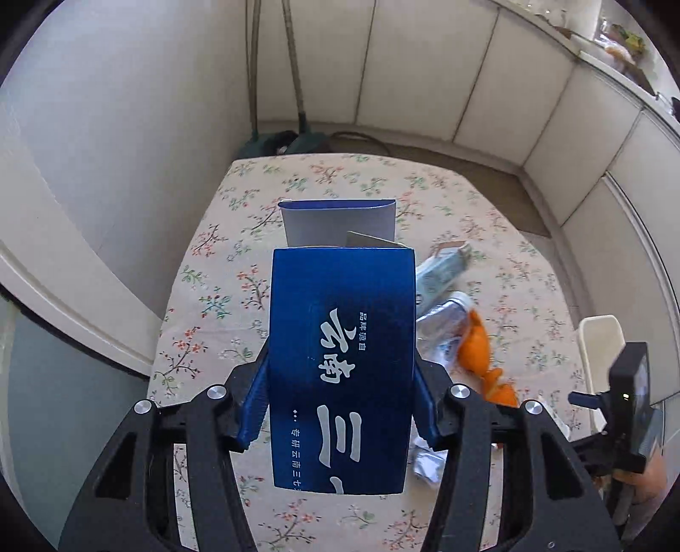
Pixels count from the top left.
Q: What depth does the camera see the spot at pixel (553,219) at in millimeters?
A: That's 805 millimetres.
Q: From the camera, how far is the spot at pixel (176,288) in millimeters?
A: I'd say 287 millimetres.
Q: Could you check which is nearer to the camera, the spot at pixel (282,293) or the spot at pixel (260,262)?
A: The spot at pixel (282,293) is nearer the lens.
Q: Quick check: how far is the spot at pixel (294,145) from the spot at pixel (282,293) in millimeters?
A: My estimate is 713 millimetres.
Q: Tell me how far into the scene the spot at pixel (139,301) sits, measured from the camera. Give it in millimeters.
A: The depth is 242 millimetres.
